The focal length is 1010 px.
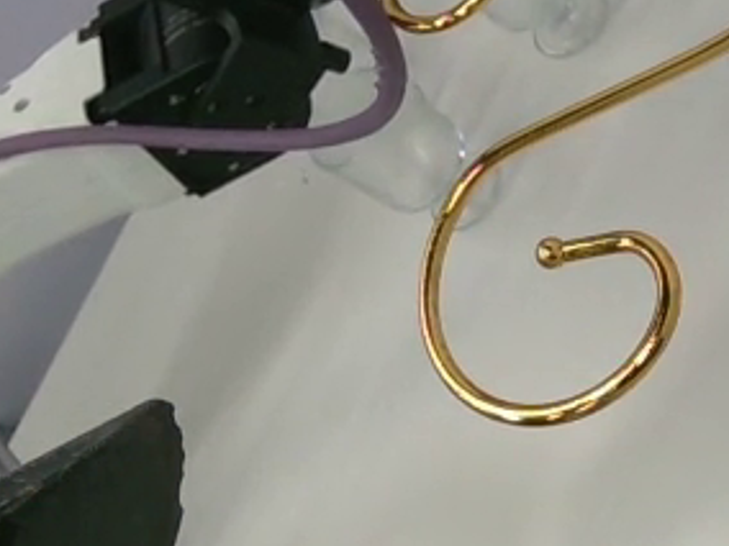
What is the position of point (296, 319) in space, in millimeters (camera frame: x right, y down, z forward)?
(-48, 34, 753)

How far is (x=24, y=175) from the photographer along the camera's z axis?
39.7 cm

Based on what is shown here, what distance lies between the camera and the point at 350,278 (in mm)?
728

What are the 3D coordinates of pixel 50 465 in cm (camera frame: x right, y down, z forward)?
(-3.4, 2.1, 11.7)

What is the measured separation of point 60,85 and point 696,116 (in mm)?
353

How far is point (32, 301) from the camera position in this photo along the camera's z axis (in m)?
1.019

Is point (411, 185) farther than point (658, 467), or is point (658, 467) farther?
point (411, 185)

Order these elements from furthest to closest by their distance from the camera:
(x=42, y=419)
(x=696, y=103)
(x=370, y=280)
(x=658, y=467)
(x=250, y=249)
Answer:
(x=42, y=419), (x=250, y=249), (x=370, y=280), (x=696, y=103), (x=658, y=467)

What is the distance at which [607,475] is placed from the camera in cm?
53.0

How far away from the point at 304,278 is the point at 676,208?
30.6cm

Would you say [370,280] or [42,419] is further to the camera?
[42,419]

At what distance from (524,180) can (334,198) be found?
17.7 centimetres

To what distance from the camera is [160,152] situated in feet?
1.284

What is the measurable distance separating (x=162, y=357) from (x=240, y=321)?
0.093 m

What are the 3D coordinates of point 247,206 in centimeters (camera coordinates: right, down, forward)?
(-9.3, -5.4, 84.6)

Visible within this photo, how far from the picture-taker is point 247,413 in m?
0.755

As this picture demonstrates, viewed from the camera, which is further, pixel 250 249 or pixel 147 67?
pixel 250 249

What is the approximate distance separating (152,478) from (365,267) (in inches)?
22.96

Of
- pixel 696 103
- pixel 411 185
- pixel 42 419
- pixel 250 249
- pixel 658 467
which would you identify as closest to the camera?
pixel 658 467

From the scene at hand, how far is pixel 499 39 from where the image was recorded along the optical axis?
708 mm

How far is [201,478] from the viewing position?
2.514ft

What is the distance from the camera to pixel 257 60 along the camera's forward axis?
0.362 metres

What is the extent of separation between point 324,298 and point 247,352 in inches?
3.24
